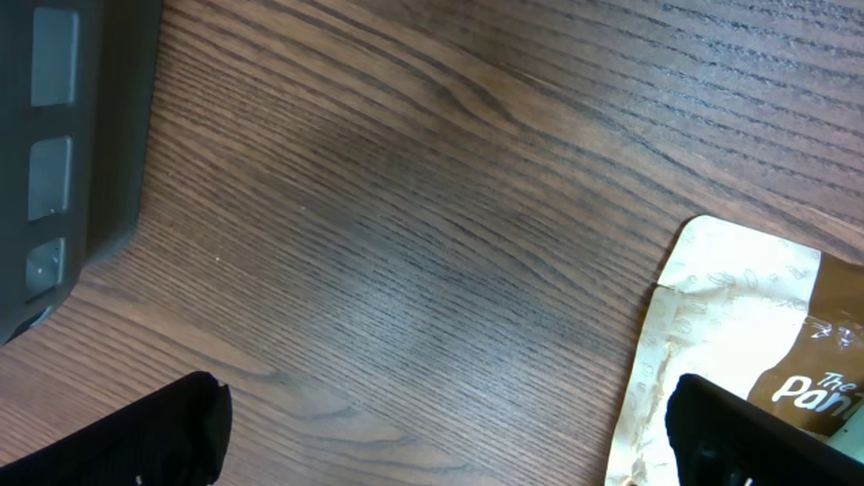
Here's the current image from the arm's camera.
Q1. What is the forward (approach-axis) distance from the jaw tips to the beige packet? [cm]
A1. 5.0 cm.

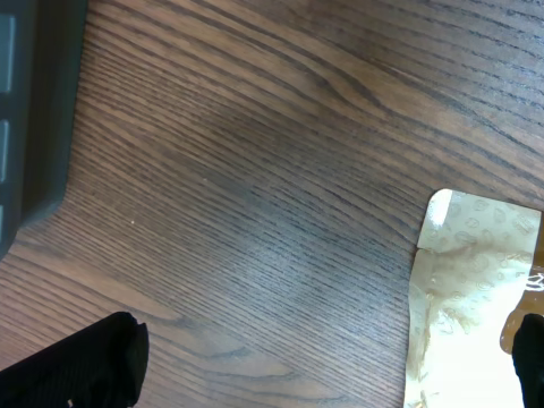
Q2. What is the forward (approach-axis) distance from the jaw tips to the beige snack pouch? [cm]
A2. 6.0 cm.

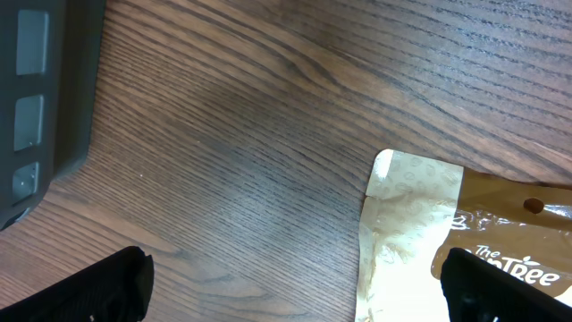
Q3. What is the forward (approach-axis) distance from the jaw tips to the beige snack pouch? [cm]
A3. 6.1 cm.

